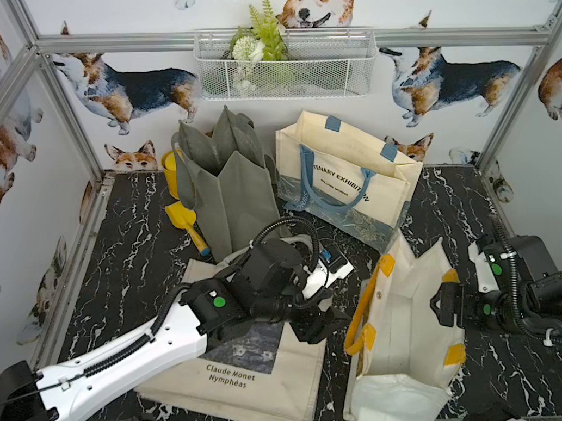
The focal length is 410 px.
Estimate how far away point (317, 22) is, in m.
0.94
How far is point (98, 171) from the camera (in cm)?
124.2
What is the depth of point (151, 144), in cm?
120.3
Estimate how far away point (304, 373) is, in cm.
83.5
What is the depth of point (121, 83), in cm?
104.8
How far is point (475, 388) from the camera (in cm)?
83.7
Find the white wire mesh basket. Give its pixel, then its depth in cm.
(319, 62), 86.0 cm
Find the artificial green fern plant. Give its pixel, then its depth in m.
(263, 41), 0.834 m
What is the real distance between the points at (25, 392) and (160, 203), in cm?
78.2
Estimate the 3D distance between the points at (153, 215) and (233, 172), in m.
0.35
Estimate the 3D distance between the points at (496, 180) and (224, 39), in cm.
89.4
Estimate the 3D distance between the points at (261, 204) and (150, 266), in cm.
33.6
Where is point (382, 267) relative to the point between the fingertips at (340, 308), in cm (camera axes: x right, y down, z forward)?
8.8, -6.0, 6.5
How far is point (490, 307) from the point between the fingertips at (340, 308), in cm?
23.3
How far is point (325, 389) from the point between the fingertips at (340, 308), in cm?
24.2
